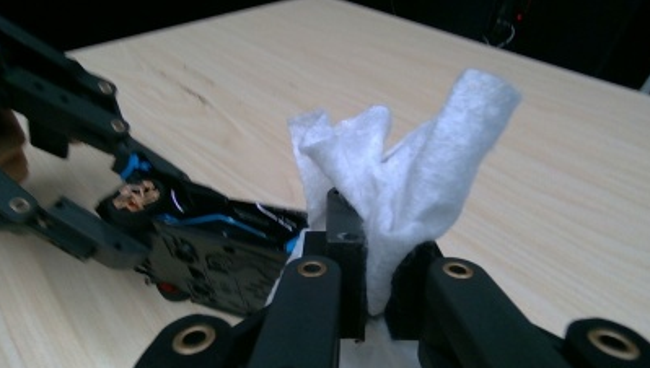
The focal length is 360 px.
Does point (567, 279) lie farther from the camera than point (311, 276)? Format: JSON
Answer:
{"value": true}
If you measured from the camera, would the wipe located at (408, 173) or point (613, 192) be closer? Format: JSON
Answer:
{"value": "wipe located at (408, 173)"}
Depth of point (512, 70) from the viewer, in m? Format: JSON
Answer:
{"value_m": 0.392}
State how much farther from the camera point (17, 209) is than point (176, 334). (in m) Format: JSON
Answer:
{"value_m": 0.074}
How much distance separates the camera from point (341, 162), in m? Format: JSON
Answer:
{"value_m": 0.090}
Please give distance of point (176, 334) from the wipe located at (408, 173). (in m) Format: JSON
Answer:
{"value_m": 0.057}
